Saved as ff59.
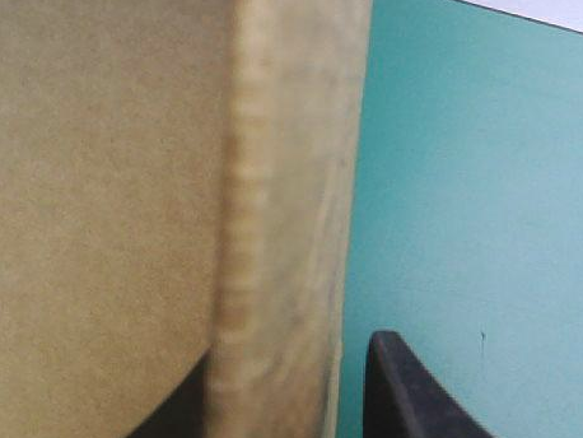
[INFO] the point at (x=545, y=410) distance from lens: 327 mm
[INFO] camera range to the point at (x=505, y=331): 346 mm
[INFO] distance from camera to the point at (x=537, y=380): 333 mm
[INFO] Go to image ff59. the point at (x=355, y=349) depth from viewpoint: 359 mm
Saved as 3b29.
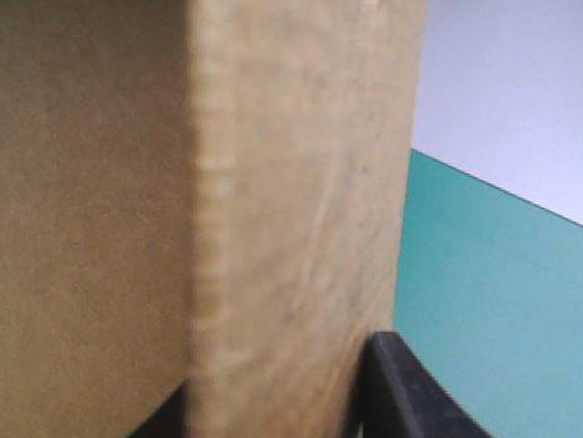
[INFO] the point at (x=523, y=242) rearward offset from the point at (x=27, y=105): 353 mm
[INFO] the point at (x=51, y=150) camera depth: 166 mm
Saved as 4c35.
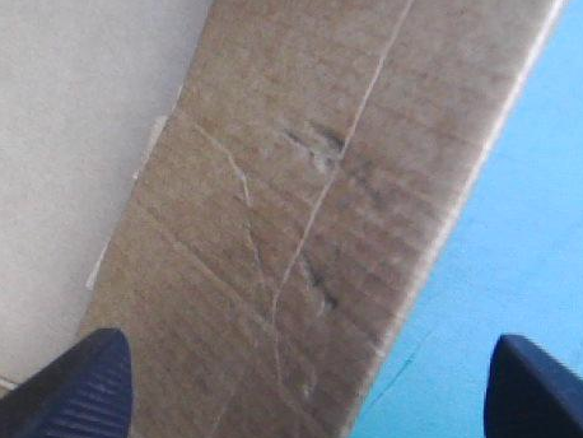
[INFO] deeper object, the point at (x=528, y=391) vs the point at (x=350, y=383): the point at (x=350, y=383)
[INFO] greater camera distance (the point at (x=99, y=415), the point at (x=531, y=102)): the point at (x=531, y=102)
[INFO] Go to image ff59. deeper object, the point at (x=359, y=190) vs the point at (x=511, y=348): the point at (x=359, y=190)
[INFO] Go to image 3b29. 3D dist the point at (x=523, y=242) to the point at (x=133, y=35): 435 mm
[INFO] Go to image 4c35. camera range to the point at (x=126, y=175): 218 mm
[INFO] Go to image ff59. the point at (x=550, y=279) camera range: 353 mm
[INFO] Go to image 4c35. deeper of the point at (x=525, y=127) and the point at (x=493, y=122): the point at (x=525, y=127)
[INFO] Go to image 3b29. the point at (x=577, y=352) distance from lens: 464 mm
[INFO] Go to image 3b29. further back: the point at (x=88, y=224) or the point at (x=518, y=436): the point at (x=518, y=436)
